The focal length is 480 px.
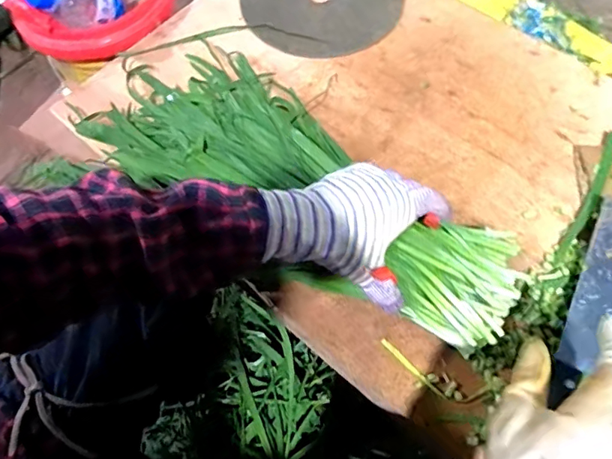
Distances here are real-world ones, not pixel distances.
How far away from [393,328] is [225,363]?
1.040ft

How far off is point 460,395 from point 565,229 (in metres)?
0.197

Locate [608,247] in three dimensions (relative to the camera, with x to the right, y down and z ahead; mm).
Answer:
(279, 16, 446)

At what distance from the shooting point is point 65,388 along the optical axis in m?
0.422

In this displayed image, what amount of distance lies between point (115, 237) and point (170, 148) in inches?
7.24

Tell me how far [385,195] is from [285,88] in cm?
24.7

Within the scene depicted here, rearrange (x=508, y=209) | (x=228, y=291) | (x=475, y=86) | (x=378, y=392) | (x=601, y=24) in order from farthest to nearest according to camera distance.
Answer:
(x=601, y=24) > (x=228, y=291) > (x=475, y=86) > (x=508, y=209) > (x=378, y=392)

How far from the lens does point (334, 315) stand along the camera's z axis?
45.6cm

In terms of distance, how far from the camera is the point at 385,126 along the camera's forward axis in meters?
0.545

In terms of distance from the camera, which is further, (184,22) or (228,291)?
(228,291)

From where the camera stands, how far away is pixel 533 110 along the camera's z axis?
54.4 centimetres

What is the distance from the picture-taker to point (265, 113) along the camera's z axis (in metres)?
0.489

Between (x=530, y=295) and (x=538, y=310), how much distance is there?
0.050ft

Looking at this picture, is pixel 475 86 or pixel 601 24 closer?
pixel 475 86

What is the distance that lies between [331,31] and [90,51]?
11.79 inches

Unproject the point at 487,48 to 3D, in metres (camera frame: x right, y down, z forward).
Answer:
(0.219, -0.218, 0.583)

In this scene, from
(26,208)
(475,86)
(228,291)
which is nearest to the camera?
(26,208)

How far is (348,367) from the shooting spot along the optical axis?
0.441m

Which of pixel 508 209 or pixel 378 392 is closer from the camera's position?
pixel 378 392

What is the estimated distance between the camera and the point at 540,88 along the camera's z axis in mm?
555

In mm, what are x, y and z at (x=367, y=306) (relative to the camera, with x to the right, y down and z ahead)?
(58, 73, 458)

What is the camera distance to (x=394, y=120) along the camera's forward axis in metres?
0.548

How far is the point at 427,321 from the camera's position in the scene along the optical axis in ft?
1.377
